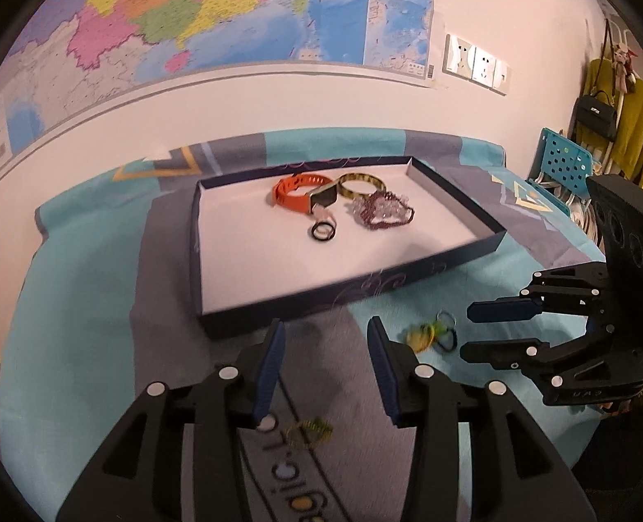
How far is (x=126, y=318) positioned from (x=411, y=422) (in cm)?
20.8

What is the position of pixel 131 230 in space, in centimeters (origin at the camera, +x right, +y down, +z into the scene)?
(-22.5, -3.6, 23.5)

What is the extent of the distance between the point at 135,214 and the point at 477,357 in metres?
0.385

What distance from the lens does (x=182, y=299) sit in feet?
0.573

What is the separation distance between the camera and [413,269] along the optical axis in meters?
0.183

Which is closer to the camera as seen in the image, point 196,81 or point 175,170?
point 196,81

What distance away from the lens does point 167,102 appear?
0.250 m

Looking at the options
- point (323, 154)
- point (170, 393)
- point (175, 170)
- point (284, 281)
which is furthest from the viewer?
point (323, 154)

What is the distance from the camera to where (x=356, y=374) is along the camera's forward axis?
0.147 m

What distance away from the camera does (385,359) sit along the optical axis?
87mm

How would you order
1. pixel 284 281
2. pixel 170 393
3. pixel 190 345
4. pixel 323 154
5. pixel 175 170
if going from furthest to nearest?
pixel 323 154 → pixel 175 170 → pixel 284 281 → pixel 190 345 → pixel 170 393

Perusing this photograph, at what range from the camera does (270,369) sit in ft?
0.289

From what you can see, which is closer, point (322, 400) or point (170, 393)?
point (170, 393)

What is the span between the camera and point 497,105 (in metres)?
0.428

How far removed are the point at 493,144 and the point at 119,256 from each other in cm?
78.5

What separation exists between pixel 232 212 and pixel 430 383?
0.809ft

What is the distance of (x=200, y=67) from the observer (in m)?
0.235

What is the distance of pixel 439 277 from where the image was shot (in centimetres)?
20.8

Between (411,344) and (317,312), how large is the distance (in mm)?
69

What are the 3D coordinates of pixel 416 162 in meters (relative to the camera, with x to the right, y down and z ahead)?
(0.138, -0.144, 0.330)

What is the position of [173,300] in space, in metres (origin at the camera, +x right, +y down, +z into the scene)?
(-0.117, 0.031, 0.173)

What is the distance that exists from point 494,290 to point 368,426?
173 millimetres
